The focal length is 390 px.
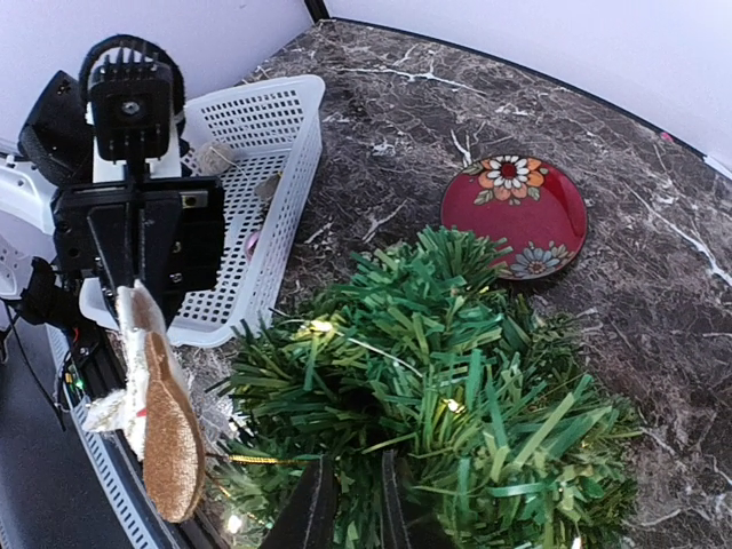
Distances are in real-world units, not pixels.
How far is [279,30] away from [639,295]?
81.5 cm

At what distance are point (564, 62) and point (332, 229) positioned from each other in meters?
0.414

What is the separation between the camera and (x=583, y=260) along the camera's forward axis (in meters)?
0.353

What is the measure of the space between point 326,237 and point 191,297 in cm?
19.1

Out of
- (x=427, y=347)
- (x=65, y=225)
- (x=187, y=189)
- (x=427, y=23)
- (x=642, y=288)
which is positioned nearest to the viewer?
(x=427, y=347)

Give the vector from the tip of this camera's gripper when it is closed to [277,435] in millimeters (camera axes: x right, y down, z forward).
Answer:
(-25, -1, 23)

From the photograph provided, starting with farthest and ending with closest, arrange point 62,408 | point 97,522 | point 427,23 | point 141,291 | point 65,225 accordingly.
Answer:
point 427,23
point 62,408
point 97,522
point 65,225
point 141,291

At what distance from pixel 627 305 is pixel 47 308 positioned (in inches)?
29.04

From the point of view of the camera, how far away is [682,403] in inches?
10.32

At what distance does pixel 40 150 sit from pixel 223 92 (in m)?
0.348

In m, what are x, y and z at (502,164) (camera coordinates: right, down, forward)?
(0.167, -0.126, 0.412)

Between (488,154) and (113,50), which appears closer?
(113,50)

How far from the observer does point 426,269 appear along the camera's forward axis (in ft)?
0.400

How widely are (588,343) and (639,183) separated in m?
0.210

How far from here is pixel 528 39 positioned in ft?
1.530

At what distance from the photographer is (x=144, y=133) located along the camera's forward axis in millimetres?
152

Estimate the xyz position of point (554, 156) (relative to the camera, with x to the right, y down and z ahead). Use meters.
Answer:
(0.238, -0.142, 0.414)

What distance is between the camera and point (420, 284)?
12.2cm

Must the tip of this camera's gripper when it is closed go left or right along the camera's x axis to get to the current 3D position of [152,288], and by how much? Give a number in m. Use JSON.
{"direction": "left", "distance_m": 0.090}

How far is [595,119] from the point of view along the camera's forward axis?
1.371ft

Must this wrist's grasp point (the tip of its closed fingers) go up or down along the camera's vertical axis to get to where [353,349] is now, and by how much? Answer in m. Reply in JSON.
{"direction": "up", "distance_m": 0.029}

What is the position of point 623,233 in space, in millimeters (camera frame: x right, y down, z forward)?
(286, -44, 349)

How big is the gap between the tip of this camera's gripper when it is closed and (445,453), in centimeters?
2.7

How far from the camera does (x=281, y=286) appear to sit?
1.458 ft

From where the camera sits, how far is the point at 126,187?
0.604ft

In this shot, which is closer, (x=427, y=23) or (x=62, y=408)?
(x=62, y=408)

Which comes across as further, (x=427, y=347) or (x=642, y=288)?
(x=642, y=288)
